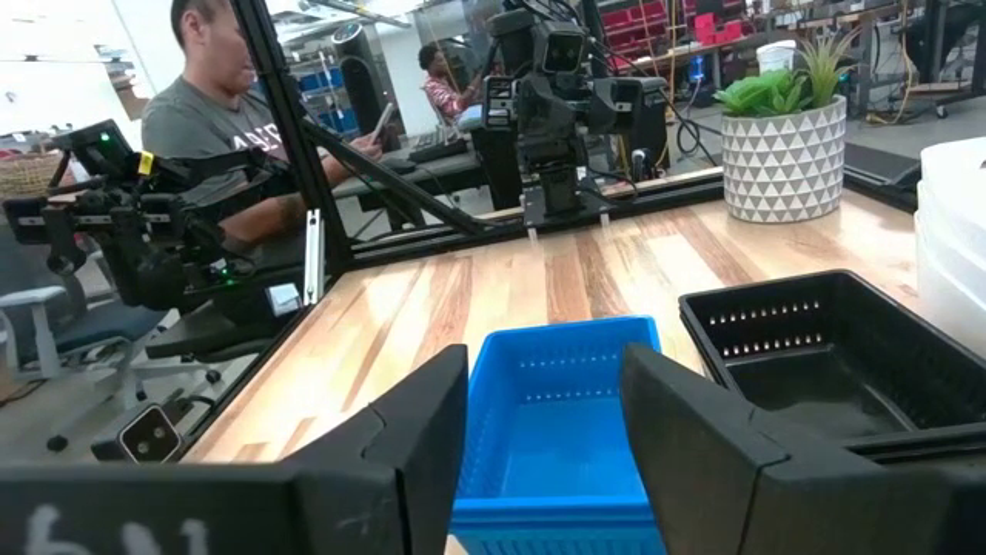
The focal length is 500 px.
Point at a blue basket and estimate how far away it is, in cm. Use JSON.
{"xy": [549, 372], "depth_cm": 35.2}
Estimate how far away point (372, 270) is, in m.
0.76
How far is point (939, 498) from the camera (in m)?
0.04
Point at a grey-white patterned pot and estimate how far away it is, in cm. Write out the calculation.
Location: (786, 148)
Edges: (784, 116), (784, 221)
Size in pixels = 221 - 116 = 105 px
Physical size ≈ 11.9 cm
Depth = focal length · physical size / size in pixels = 500 · 11.9 / 105 = 56.7 cm
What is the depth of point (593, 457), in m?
0.30
